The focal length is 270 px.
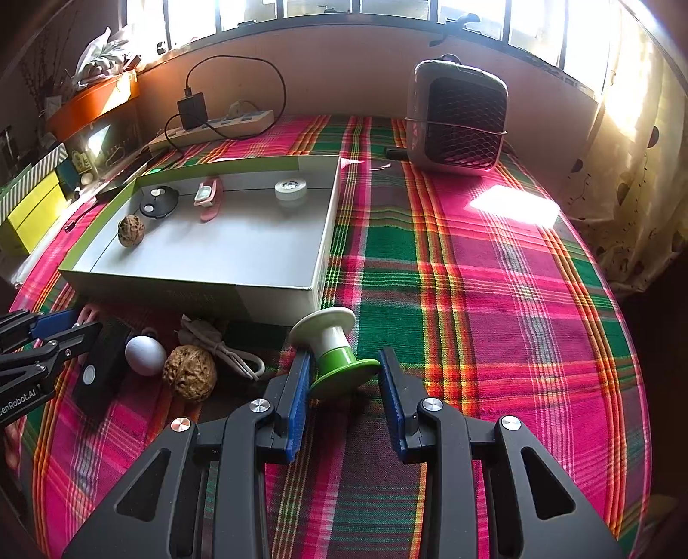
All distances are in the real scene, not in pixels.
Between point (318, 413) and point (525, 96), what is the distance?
0.602 m

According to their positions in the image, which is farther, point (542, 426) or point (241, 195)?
point (241, 195)

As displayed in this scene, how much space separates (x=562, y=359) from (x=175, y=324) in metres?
0.256

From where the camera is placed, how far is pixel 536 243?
0.200m

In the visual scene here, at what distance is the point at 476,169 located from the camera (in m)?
0.254

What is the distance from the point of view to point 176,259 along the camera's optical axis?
0.180 metres

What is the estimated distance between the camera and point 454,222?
21.0cm

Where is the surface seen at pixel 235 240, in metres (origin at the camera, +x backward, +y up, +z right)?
(-0.192, 0.037, -0.082)

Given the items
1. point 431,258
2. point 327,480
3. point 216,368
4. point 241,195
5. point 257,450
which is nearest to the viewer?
point 257,450

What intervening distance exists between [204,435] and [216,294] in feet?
0.255

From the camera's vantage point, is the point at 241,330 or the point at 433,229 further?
the point at 433,229

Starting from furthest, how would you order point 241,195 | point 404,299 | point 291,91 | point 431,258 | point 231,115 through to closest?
point 291,91 → point 231,115 → point 241,195 → point 431,258 → point 404,299

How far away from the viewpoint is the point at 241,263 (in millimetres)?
177

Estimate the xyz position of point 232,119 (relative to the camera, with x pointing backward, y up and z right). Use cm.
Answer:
(-37.0, 29.8, -19.3)

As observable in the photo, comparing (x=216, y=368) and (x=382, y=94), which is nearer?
(x=216, y=368)

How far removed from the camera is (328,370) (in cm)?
10.5

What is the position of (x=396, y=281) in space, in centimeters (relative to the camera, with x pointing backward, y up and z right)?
(-16.5, 0.4, 3.4)

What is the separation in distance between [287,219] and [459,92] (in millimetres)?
213

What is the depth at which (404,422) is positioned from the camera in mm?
72

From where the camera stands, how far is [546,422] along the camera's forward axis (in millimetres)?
103

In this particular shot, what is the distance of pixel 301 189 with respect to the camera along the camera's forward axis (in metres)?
0.202

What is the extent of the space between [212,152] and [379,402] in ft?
1.284

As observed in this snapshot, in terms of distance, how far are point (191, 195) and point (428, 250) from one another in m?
0.241
